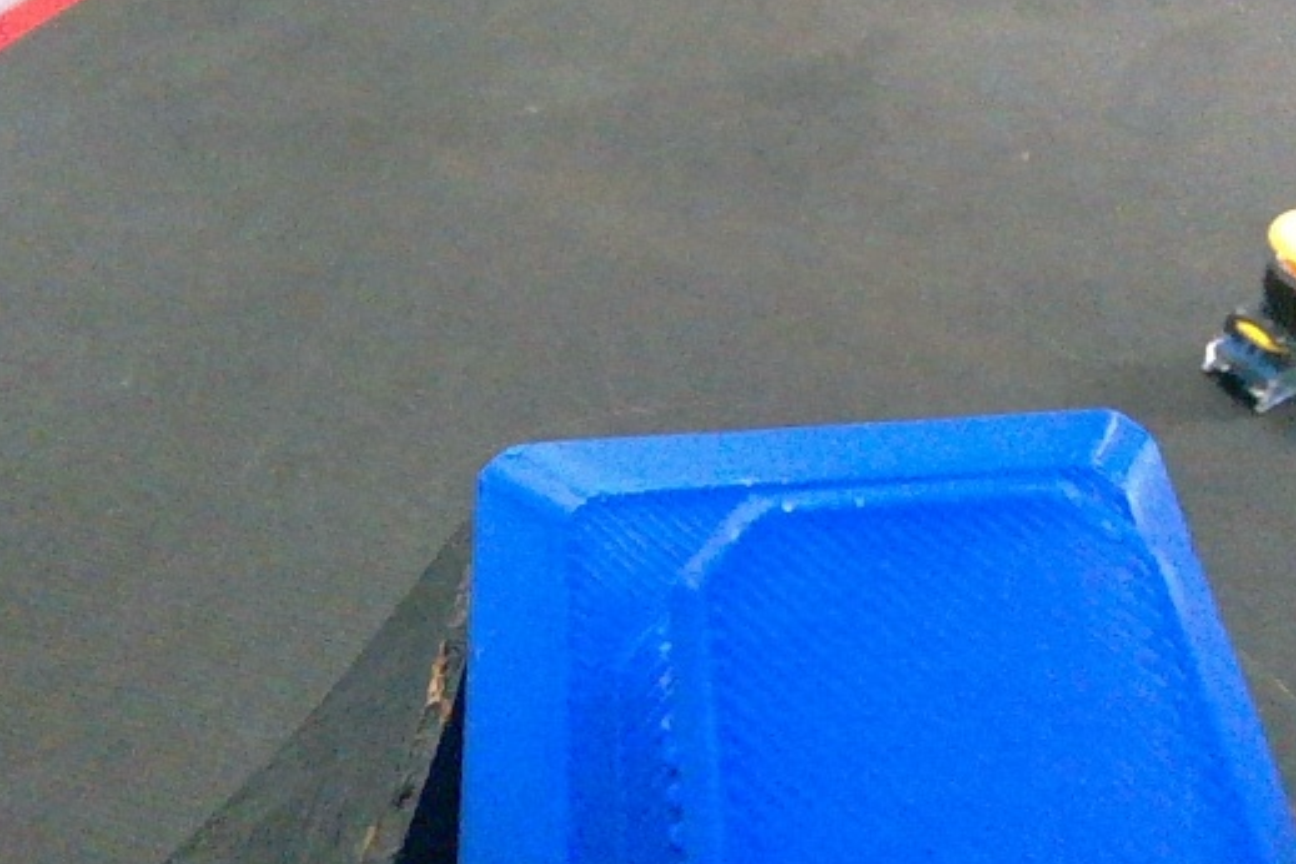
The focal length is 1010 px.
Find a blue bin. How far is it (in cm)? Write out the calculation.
Pixel: (855, 630)
Opposite edges: (468, 639), (1229, 639)
Size in pixels = 1229 - 468 = 761 px
Physical size ≈ 4.9 cm
Depth = focal length * physical size / size in pixels = 1010 * 4.9 / 761 = 6.5 cm
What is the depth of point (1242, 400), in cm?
41.6
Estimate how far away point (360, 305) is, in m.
0.464
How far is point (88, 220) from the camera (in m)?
0.516
